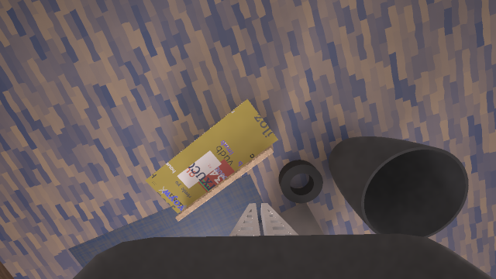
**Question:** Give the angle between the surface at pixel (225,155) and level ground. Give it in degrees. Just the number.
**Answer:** 0

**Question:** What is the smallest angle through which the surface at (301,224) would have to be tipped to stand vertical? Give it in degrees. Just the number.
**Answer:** 0

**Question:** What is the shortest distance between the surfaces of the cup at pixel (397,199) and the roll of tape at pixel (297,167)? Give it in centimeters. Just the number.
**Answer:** 1.2

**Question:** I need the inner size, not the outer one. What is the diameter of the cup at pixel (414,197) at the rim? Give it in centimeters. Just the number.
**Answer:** 8.9

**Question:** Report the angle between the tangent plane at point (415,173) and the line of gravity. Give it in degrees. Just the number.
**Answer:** 6

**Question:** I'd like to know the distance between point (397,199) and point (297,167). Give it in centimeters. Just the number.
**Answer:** 11.9

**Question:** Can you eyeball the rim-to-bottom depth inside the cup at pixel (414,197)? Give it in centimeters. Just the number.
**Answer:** 9.1

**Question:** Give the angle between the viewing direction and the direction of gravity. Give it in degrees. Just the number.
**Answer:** 13

